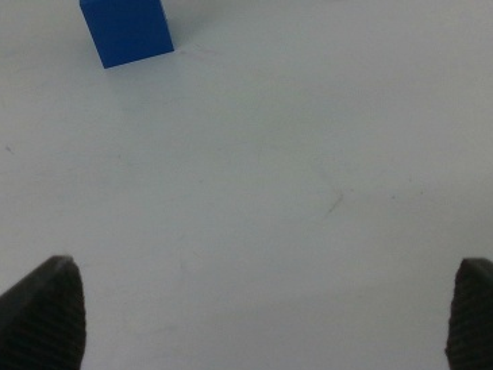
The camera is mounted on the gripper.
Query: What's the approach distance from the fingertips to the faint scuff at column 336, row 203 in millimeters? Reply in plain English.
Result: Approximately 167 mm.
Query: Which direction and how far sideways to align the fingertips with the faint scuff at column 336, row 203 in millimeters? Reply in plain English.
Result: It comes to 43 mm to the right.
